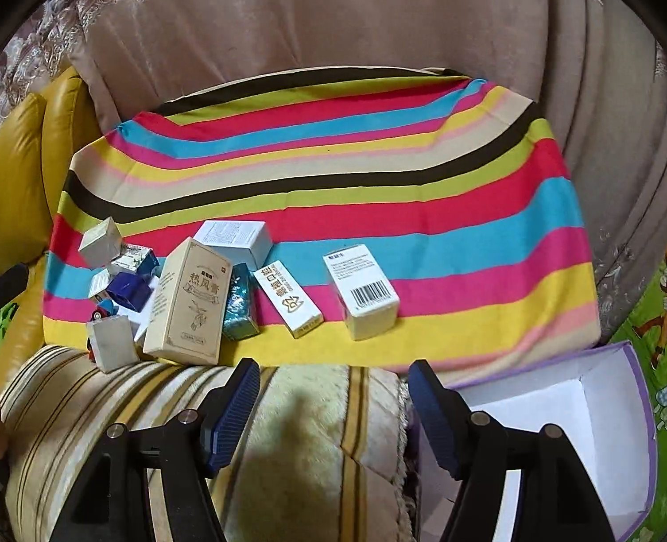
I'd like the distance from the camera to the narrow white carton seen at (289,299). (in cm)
23.9 centimetres
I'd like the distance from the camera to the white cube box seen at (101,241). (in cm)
20.9 centimetres
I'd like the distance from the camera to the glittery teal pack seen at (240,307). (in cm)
22.2 centimetres
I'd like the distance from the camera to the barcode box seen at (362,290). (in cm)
21.0 centimetres
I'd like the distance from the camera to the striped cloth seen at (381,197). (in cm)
35.9 centimetres
